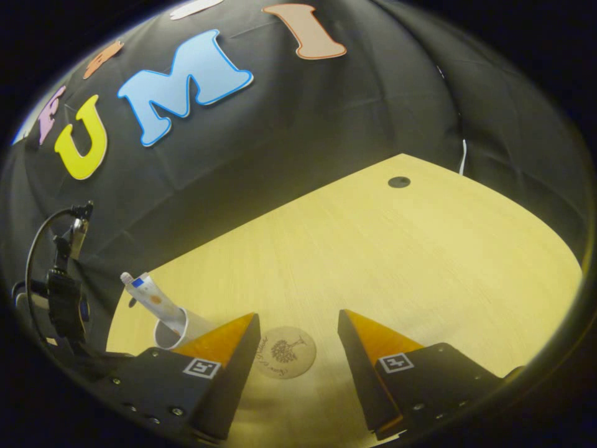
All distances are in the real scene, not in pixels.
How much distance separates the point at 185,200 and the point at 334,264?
0.450 metres

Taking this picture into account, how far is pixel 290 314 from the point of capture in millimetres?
249

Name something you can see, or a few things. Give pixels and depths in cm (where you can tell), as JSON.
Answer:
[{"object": "cup", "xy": [175, 330]}, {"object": "coaster", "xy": [284, 353], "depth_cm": 19.7}, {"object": "toothpaste tube", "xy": [153, 298]}]

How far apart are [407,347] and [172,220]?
642 millimetres

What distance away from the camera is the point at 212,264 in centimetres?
43.1

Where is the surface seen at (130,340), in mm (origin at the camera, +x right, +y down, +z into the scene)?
(-398, 301, 278)

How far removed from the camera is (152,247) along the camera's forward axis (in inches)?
22.93

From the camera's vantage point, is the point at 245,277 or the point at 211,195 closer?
the point at 245,277

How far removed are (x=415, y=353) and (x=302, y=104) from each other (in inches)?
21.10

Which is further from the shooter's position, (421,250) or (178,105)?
(178,105)

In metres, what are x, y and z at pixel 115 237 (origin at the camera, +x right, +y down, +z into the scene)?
(-0.673, 0.033, 0.532)

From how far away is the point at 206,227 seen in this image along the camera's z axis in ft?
1.857

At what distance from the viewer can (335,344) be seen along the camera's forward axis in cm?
19.2

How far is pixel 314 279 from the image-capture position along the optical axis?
0.956 ft

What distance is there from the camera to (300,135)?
0.469 metres

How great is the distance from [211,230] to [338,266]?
426 mm

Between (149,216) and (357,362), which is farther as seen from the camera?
(149,216)

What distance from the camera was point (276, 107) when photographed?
0.415 meters
